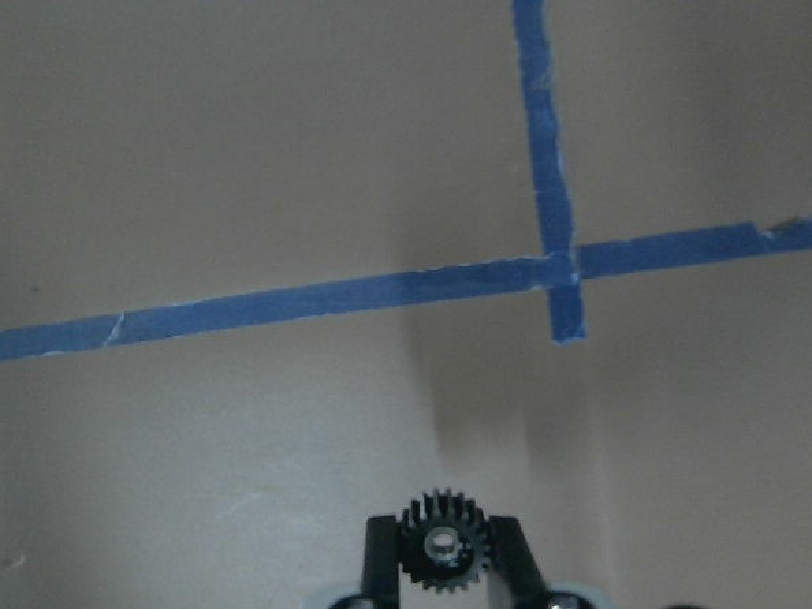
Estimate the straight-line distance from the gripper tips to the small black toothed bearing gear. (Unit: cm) approximately 1.2cm
